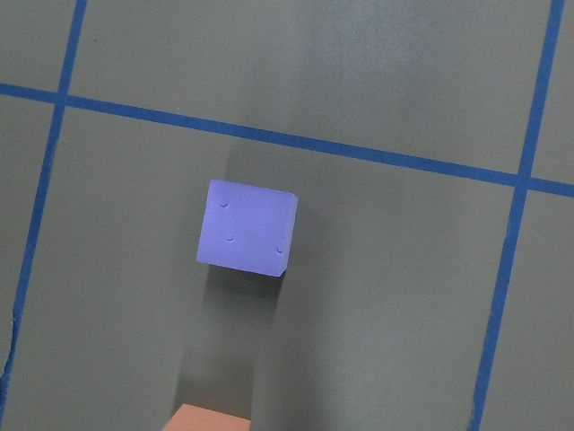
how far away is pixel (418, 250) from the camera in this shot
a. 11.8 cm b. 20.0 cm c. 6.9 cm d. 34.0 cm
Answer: d.
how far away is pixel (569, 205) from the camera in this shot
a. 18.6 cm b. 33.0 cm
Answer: b.
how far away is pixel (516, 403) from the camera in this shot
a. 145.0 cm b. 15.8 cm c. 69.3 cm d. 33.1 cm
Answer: d.
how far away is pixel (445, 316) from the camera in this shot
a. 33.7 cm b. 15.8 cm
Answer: a.
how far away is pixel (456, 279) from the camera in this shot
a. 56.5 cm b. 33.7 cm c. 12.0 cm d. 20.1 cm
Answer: b.
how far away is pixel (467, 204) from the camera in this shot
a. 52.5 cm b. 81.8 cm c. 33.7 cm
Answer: c.
